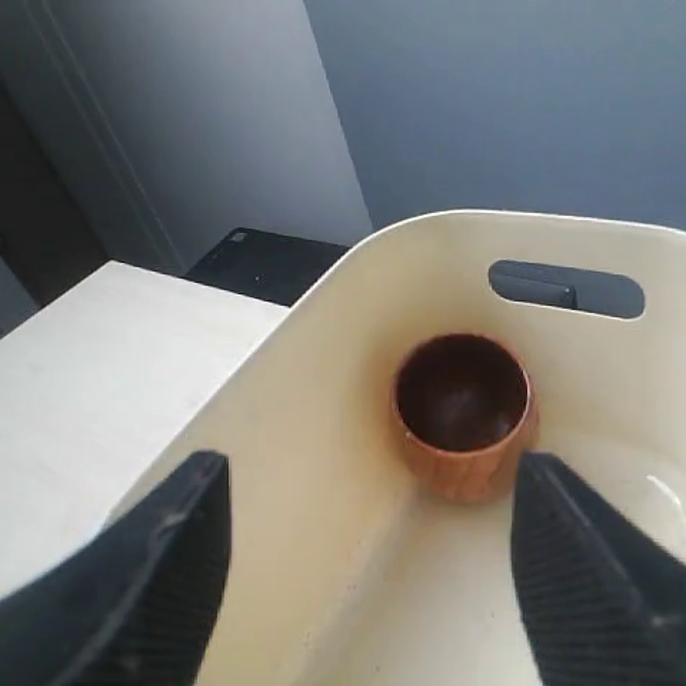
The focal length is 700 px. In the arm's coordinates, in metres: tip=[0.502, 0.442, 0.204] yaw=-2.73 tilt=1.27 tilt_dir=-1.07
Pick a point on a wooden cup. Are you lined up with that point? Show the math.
Wooden cup: pixel (465, 415)
Where the gripper would land if it went straight down: below the image
Offset right in the image: about 0.002 m
Offset up in the image: about 0.191 m
Image right, in the arm's axes = (cos(yaw), sin(yaw)) = (cos(-2.73), sin(-2.73)) = (-0.916, -0.400)
Image up, in the arm's axes = (-sin(yaw), cos(yaw)) = (0.400, -0.916)
Move = offset right * image right + offset up * image up = 0.002 * (-0.916, -0.400) + 0.191 * (0.400, -0.916) = (0.075, -0.176) m
New position = tip + move = (0.502, 0.442) + (0.075, -0.176) = (0.577, 0.266) m
Distance to move = sqrt(0.075^2 + (-0.176)^2) = 0.191 m
Lined up (within 0.02 m)? 0.191 >= 0.02, so no
